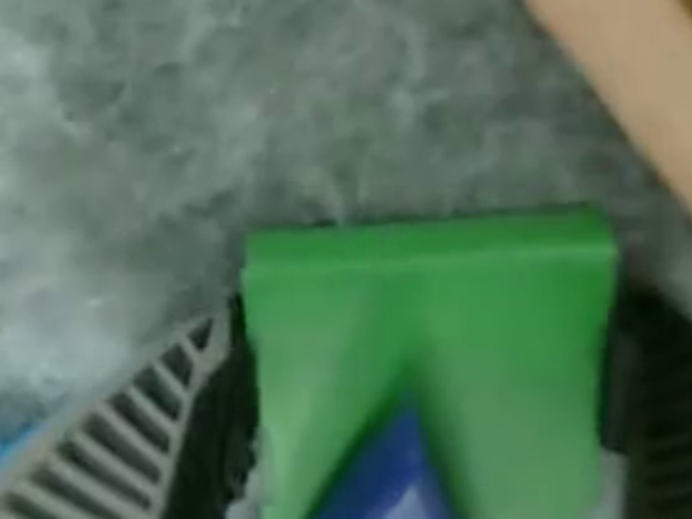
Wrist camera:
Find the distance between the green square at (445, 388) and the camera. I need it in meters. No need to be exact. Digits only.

0.11

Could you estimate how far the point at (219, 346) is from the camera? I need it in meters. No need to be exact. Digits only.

0.11

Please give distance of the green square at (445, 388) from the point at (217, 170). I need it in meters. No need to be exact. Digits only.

0.03

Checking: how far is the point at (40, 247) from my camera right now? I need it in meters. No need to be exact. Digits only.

0.11

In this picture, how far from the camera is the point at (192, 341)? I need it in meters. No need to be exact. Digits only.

0.11

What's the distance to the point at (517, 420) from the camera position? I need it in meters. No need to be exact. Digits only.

0.11

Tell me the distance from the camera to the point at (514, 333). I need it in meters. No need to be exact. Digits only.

0.11

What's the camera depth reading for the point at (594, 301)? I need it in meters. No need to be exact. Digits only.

0.11

